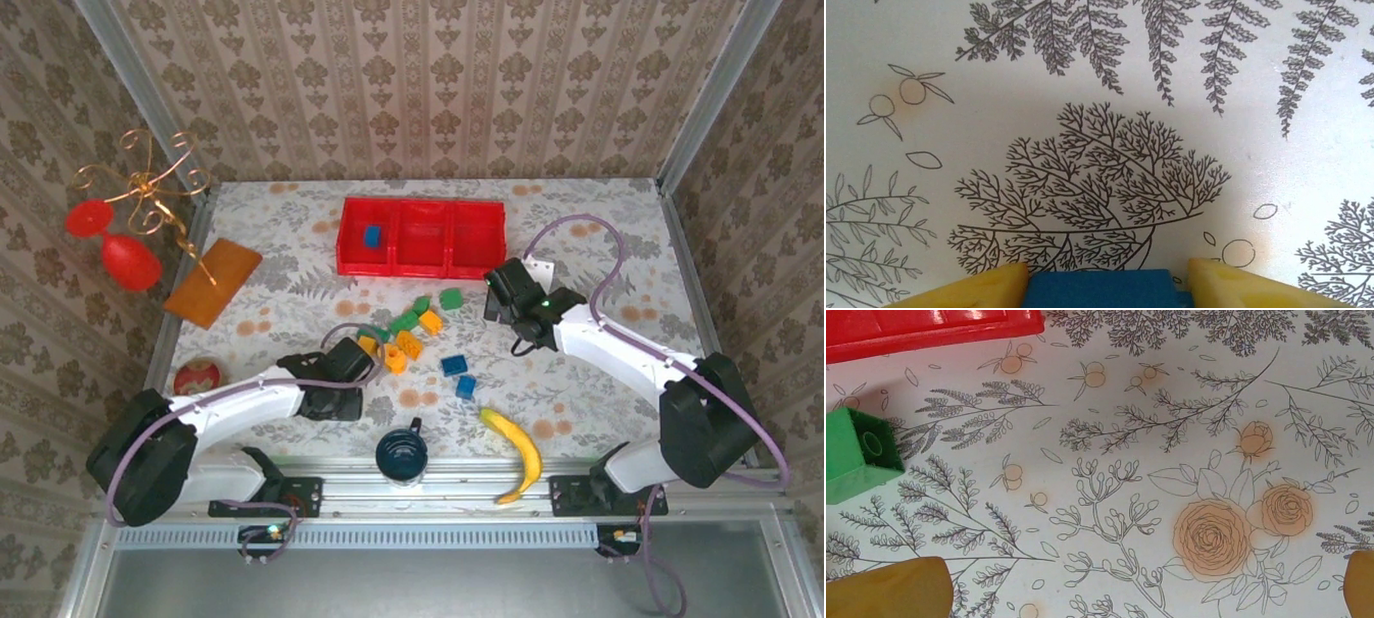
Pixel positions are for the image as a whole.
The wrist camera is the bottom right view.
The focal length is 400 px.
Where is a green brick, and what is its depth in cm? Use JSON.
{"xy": [850, 453], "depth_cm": 17.9}
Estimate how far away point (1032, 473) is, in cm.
20.8
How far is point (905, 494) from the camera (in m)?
0.21
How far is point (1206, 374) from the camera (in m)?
0.22
